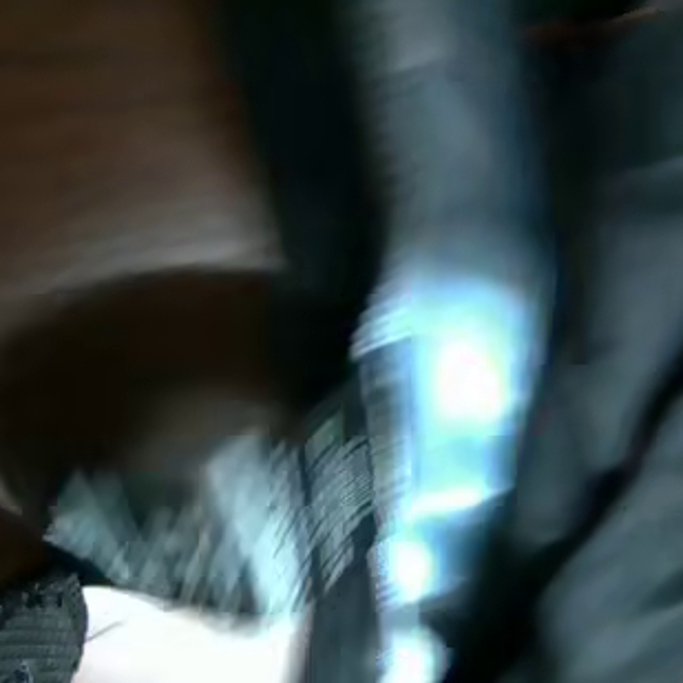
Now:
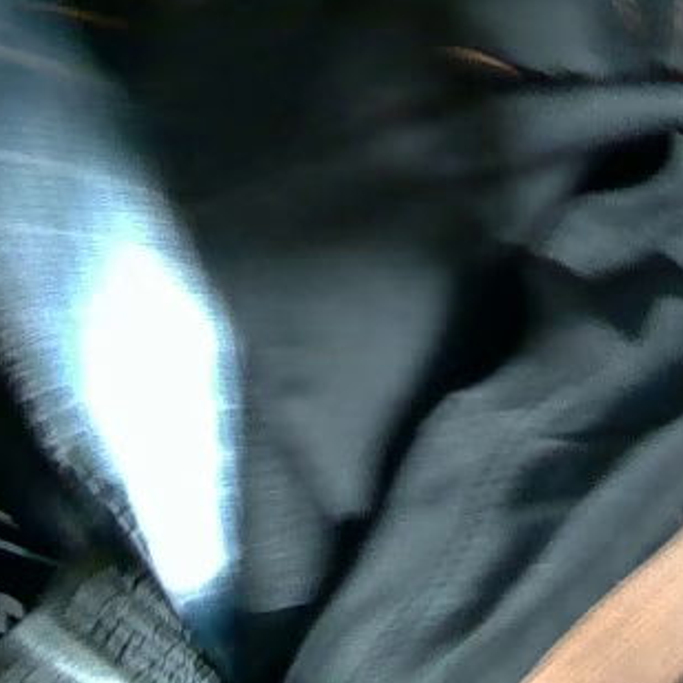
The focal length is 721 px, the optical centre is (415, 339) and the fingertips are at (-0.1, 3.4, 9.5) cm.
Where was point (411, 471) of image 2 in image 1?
[664, 439]
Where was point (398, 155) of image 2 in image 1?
out of view
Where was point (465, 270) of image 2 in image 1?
out of view
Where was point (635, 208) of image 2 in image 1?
out of view
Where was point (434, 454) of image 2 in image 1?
out of view
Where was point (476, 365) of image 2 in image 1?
out of view
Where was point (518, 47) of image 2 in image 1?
out of view
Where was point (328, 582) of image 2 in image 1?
[583, 525]
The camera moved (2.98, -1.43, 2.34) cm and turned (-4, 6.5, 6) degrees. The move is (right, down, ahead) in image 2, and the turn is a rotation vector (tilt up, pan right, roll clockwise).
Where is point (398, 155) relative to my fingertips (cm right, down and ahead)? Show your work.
Match in image 1: out of view, so can't triangulate
Depth by eye ≈ 9.5 cm
Right of the camera = (x - centre x) × depth / focal length = (398 - 415) × 9.5 / 721 = -0.2 cm
Down from the camera = (y - centre y) × depth / focal length = (155 - 339) × 9.5 / 721 = -2.4 cm
From the fingertips = (right, down, depth) - fingertips = (-0.2, -2.4, 9.5) - (-0.1, 3.4, 9.5) = (-0.1, -5.8, 0.0) cm
Is that point where the fingertips would close? no
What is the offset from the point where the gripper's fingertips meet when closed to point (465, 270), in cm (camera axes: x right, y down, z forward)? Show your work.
Match in image 1: out of view, so can't triangulate
Depth by eye ≈ 11.0 cm
Right of the camera = (x - centre x) × depth / focal length = (465 - 415) × 11.0 / 721 = 0.8 cm
Down from the camera = (y - centre y) × depth / focal length = (270 - 339) × 11.0 / 721 = -1.1 cm
From the fingertips = (right, down, depth) - fingertips = (0.8, -1.1, 11.0) - (-0.1, 3.4, 9.5) = (0.9, -4.5, 1.5) cm
Is that point where the fingertips would close? no
